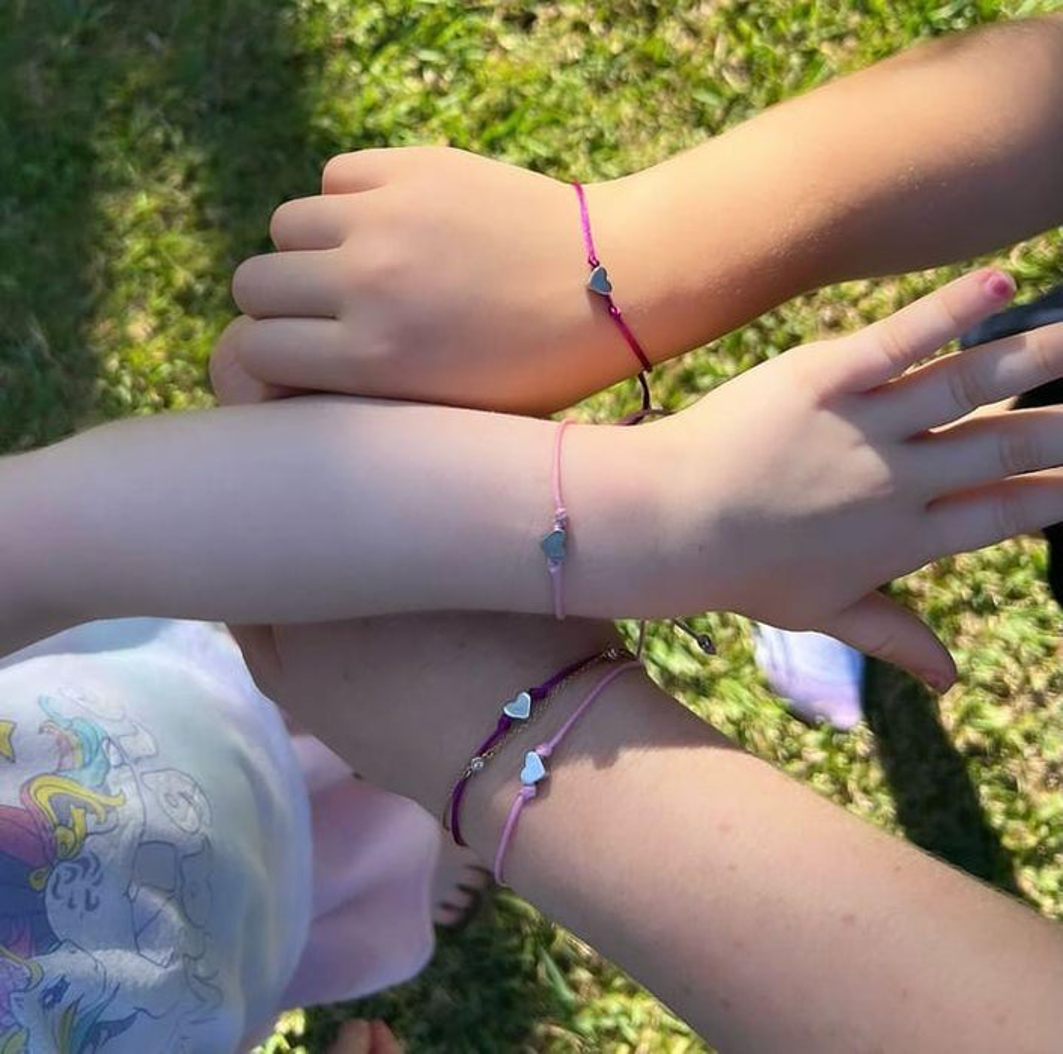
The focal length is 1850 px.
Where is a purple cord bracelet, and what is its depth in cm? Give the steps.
Position in the image: (506, 726)
Edge pixels: (443, 825), (607, 648)
Span in the image = √((607 - 443)² + (825 - 648)²) = 241 px
True span ≈ 5.3 cm
Depth = focal length · true span / span in the image = 1850 · 5.3 / 241 = 40.7 cm
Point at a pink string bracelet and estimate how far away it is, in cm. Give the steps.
Position in the image: (539, 764)
Edge pixels: (494, 878), (618, 652)
Span in the image = √((618 - 494)² + (878 - 652)²) = 258 px
True span ≈ 5.5 cm
Depth = focal length · true span / span in the image = 1850 · 5.5 / 258 = 39.4 cm
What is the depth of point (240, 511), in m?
0.39
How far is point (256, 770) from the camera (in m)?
0.49
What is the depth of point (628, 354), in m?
0.42
